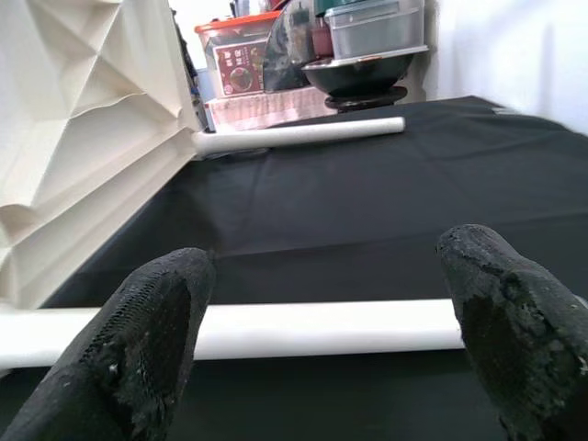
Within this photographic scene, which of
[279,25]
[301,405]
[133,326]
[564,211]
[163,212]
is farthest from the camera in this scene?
[279,25]

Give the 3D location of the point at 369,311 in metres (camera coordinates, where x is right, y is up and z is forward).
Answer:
(0.047, -0.059, 0.231)

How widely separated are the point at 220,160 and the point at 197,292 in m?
0.603

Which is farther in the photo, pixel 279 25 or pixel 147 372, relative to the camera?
pixel 279 25

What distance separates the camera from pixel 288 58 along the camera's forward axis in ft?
4.741

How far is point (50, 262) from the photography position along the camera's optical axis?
325 mm

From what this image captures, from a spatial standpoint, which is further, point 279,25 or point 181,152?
point 279,25

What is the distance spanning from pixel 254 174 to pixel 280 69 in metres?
1.023

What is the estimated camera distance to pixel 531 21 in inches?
24.00

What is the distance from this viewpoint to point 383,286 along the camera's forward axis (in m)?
0.285

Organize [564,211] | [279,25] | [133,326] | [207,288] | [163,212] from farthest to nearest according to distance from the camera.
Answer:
[279,25] > [163,212] > [564,211] > [207,288] > [133,326]

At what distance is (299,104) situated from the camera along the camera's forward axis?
59.33 inches

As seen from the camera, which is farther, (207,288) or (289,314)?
(289,314)

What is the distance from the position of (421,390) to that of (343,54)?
1.059 meters

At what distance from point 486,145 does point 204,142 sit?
45.3cm

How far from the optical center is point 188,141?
64.9 cm

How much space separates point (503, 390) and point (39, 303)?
35.3 cm

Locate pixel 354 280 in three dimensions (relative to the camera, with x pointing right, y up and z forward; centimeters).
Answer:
(4.8, -5.0, 29.6)

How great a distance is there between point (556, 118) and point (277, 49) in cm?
109.7

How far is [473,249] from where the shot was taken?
0.084 metres

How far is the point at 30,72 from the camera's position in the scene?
0.313 meters

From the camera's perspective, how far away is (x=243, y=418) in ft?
0.659

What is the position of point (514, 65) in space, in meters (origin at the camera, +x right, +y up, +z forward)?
(0.399, 0.274, 0.677)
